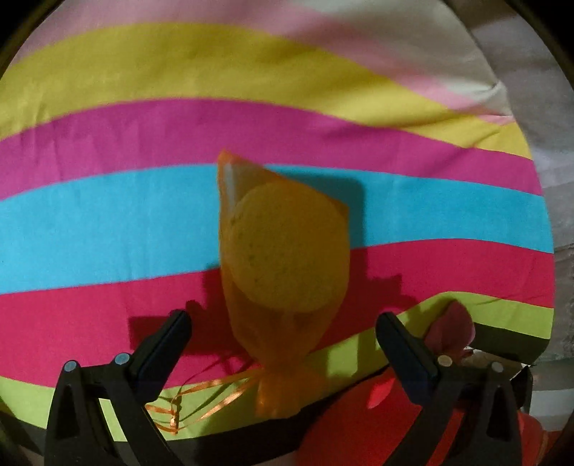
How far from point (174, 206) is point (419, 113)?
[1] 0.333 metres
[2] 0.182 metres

[2]

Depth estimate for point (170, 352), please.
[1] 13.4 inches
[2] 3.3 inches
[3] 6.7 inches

[2]

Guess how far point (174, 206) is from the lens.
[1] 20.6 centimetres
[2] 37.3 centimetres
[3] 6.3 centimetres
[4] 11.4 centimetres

[4]

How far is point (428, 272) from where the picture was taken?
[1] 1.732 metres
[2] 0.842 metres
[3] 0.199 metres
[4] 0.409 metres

[3]

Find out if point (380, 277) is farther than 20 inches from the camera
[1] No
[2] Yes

[1]

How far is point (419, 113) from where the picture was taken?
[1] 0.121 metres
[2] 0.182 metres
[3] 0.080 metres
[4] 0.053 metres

[1]

